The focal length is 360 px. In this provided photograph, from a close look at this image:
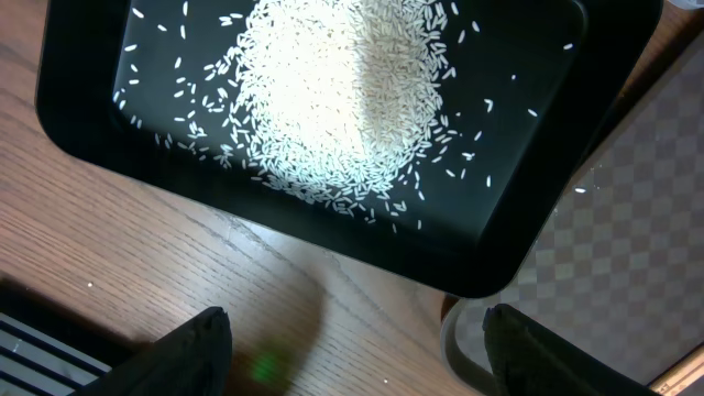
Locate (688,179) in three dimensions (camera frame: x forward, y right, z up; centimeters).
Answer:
(22.5, 21.2, 1.2)

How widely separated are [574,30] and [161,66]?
240mm

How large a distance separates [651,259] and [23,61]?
0.417 metres

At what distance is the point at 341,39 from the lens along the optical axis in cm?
20.3

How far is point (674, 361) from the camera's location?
0.856 ft

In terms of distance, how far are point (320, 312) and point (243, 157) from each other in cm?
12.1

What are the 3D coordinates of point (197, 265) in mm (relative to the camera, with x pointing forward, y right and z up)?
(246, -109, -46)

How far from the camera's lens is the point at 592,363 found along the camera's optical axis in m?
0.063

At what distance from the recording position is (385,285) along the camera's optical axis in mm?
249

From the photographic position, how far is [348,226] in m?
0.230

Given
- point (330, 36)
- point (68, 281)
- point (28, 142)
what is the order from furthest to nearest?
point (68, 281) > point (28, 142) > point (330, 36)

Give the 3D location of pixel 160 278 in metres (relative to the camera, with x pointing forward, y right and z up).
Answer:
(0.249, -0.137, -0.056)

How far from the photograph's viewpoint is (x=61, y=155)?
0.226m

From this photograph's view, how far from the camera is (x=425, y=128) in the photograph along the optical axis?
216mm

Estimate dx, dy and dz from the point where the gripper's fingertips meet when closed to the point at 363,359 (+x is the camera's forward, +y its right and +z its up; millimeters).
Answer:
(172, 7, -86)

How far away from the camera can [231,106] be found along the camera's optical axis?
214 millimetres

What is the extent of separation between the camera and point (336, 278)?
0.814ft

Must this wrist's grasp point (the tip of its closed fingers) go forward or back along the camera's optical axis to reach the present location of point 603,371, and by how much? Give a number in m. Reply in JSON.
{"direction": "back", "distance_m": 0.035}

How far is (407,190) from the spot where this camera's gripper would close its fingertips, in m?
0.142

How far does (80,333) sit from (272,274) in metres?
0.149

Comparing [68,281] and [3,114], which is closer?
[3,114]

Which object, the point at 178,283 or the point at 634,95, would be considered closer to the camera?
the point at 634,95

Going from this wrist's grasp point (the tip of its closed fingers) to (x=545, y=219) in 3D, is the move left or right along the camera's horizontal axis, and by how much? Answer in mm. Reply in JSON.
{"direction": "right", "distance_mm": 104}

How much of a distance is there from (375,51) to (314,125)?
56 mm

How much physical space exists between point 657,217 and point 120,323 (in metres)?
0.379

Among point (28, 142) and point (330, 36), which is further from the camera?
point (28, 142)

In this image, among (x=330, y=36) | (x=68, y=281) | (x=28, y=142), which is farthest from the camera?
(x=68, y=281)
